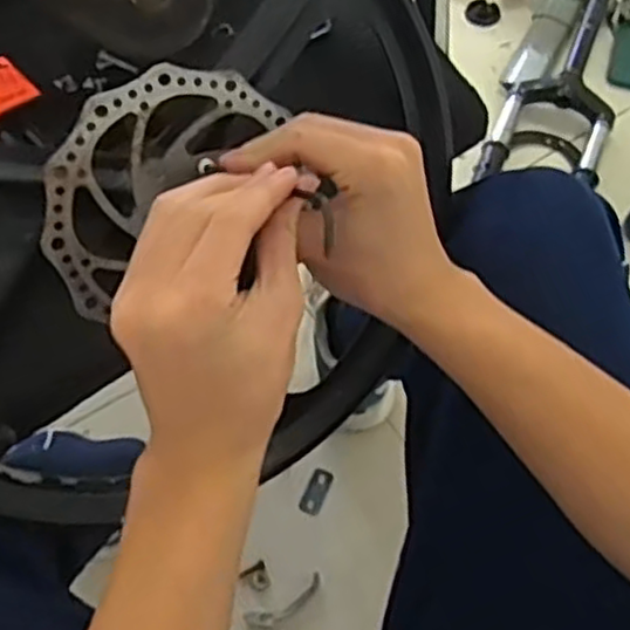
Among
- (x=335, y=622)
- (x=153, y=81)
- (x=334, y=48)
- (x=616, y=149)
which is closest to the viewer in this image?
(x=153, y=81)

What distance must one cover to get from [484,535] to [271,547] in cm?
42.9

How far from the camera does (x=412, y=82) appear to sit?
0.548 metres

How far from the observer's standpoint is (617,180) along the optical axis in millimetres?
1068

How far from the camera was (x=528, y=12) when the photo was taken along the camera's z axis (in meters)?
1.230

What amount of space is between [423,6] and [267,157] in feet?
0.983

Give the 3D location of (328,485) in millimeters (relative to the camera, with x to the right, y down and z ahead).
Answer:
(15, 175, 891)

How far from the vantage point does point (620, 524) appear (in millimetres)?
391

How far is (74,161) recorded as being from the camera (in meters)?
0.414

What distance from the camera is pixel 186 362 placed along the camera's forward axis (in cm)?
31.5

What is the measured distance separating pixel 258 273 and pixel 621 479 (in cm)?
19.3

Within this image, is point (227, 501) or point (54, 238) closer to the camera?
point (227, 501)

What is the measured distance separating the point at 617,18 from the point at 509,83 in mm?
231

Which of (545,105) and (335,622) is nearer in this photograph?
(335,622)

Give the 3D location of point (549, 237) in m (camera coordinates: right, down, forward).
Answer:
(0.134, -0.045, 0.459)

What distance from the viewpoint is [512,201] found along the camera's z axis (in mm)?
462

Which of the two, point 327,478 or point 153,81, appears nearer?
point 153,81

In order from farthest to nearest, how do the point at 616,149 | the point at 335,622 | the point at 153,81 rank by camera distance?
1. the point at 616,149
2. the point at 335,622
3. the point at 153,81

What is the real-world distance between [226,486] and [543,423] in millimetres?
154

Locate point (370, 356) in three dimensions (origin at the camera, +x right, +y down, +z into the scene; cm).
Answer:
(3.8, 2.6, 56.3)

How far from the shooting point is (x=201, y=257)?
31.2 cm

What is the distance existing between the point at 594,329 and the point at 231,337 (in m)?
0.234

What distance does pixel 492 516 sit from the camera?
0.480 metres
